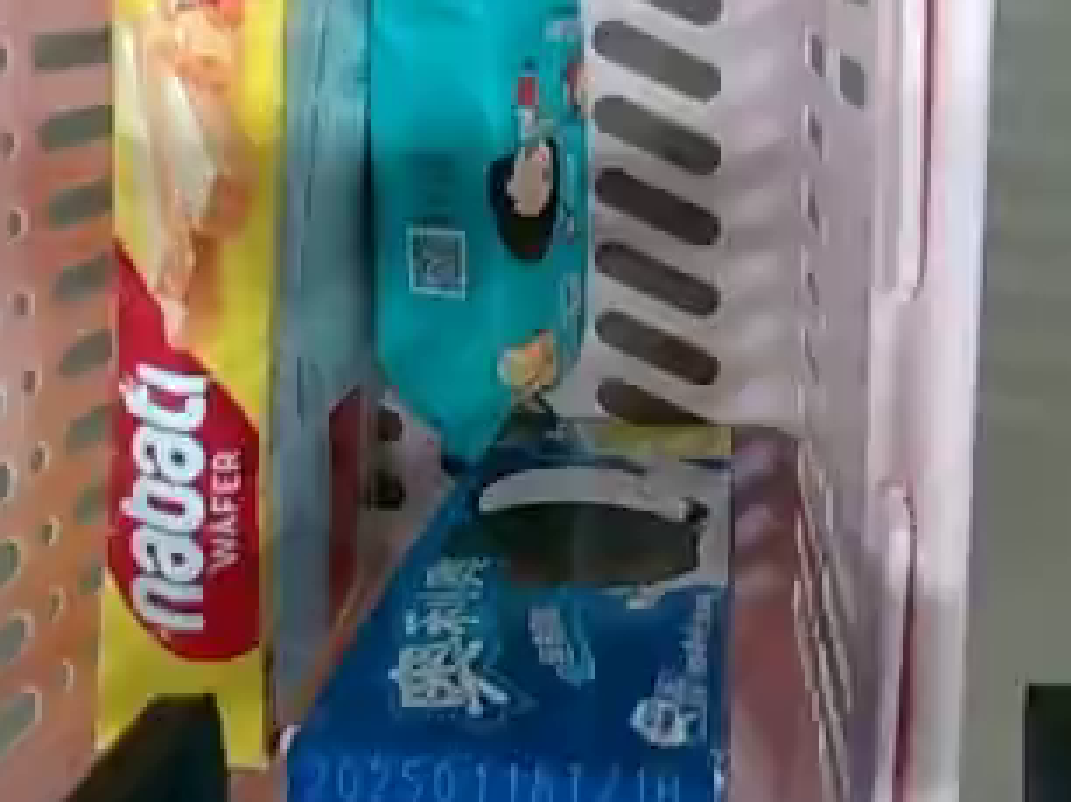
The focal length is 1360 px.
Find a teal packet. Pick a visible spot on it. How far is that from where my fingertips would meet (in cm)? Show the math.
Where the fingertips would meet: at (637, 698), depth ≈ 15.6 cm
Teal packet: at (481, 201), depth ≈ 28.8 cm
Ahead = object depth − fingertip depth = 28.8 − 15.6 = 13.2 cm
Right of the fingertips ≈ -4.0 cm
Down from the fingertips ≈ -5.9 cm
Total distance = √(ahead² + right² + down²) = √(13.2² + (-4.0)² + (-5.9)²) = 15.0 cm
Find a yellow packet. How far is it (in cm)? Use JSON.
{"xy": [201, 323], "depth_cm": 24.8}
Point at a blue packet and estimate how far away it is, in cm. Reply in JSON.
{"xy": [516, 779], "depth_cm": 17.6}
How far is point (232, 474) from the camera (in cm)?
25.6
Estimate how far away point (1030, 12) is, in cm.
32.4
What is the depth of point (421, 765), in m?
0.177
